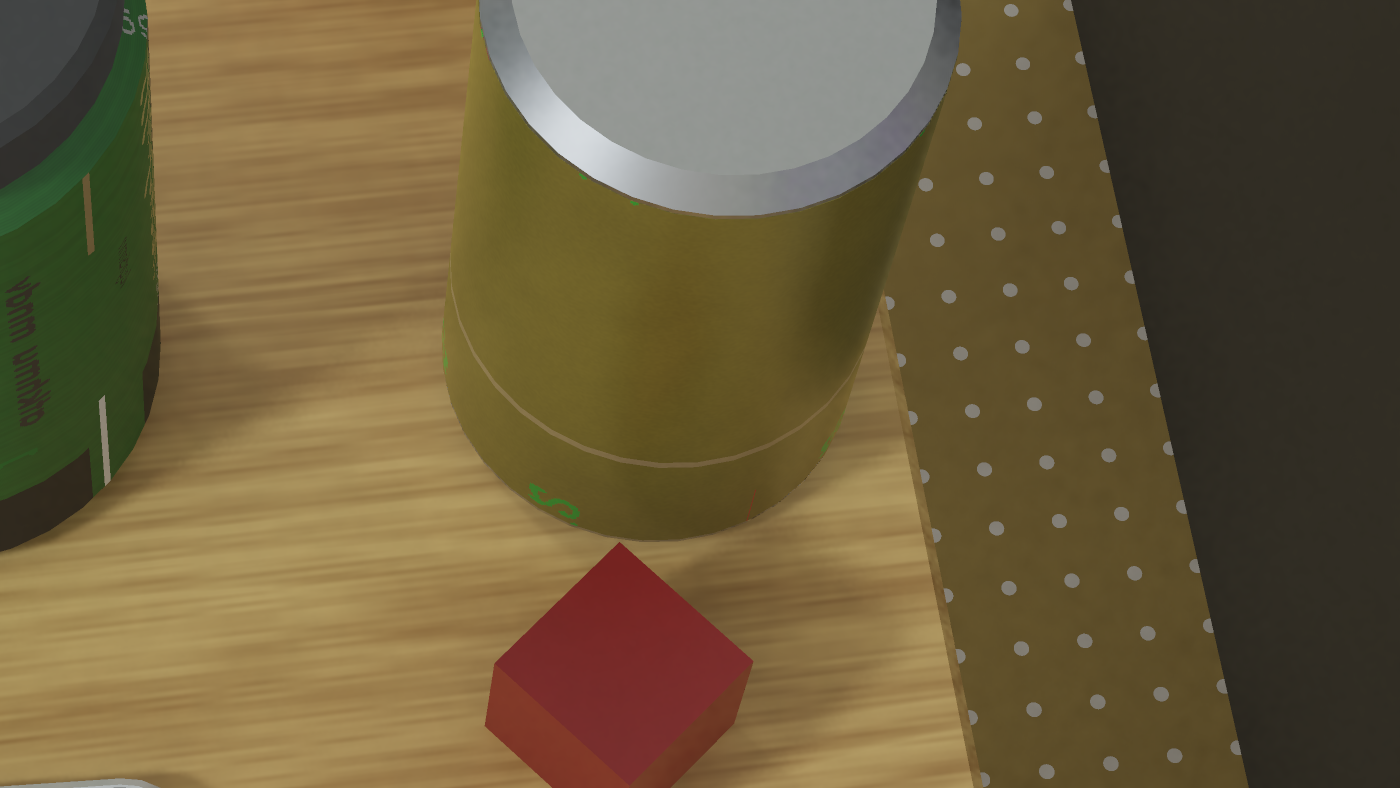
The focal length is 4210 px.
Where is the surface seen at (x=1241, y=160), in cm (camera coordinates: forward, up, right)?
(152.7, 8.5, 19.7)

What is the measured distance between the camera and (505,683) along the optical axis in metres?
0.628

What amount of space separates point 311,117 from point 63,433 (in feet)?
0.297

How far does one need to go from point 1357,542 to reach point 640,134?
3.010 feet

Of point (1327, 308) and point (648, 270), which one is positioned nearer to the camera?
point (648, 270)

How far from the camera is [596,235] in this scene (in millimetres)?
572

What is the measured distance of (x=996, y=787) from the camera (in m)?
1.596

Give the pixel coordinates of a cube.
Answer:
[617,683]

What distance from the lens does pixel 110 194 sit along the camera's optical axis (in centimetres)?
57.4

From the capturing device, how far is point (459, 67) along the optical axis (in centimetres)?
69.8

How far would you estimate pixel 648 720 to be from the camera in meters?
0.624

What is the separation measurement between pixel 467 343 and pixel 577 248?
0.066 m

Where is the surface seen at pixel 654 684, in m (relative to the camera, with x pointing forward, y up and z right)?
(0.627, -0.043, -0.007)

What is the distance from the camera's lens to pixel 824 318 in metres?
0.601

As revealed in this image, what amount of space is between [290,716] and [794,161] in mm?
142

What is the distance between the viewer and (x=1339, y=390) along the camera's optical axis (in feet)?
4.732

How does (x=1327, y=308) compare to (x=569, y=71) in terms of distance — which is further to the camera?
(x=1327, y=308)
